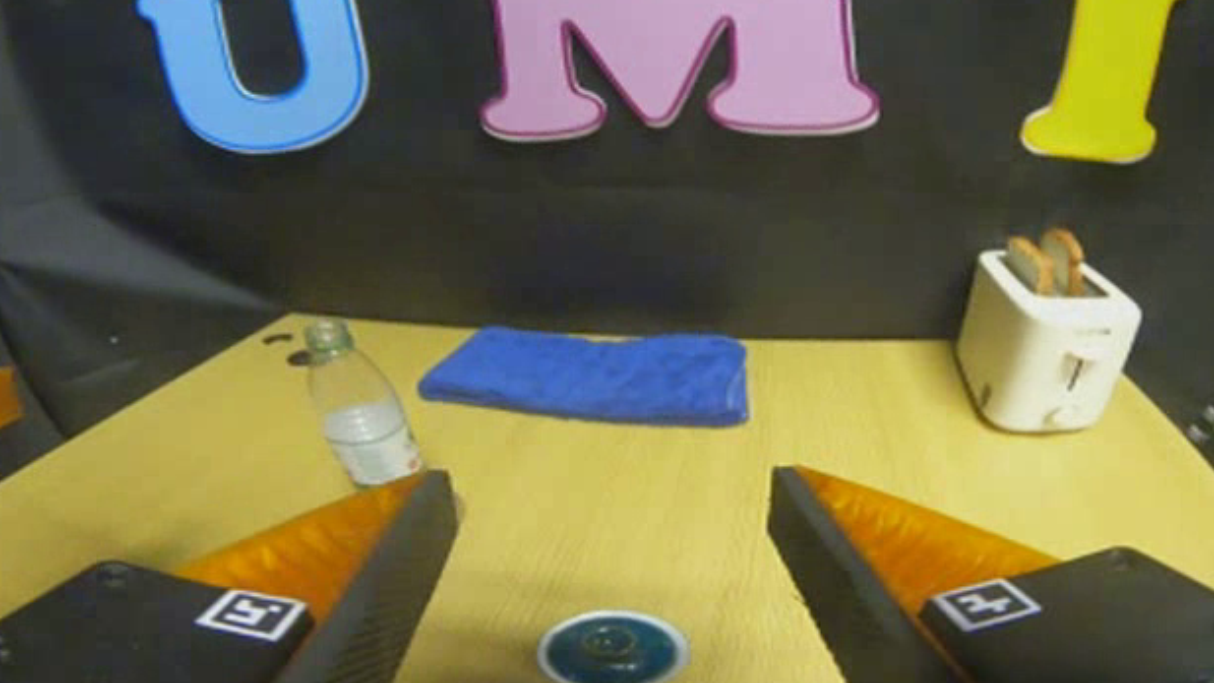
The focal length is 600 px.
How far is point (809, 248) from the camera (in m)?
0.590
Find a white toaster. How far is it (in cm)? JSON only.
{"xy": [1045, 345], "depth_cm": 41.4}
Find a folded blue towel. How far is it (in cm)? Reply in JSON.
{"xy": [587, 372], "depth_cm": 66.1}
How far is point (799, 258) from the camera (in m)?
0.600
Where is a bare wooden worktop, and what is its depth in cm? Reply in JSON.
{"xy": [618, 518], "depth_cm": 46.0}
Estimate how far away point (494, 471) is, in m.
0.524
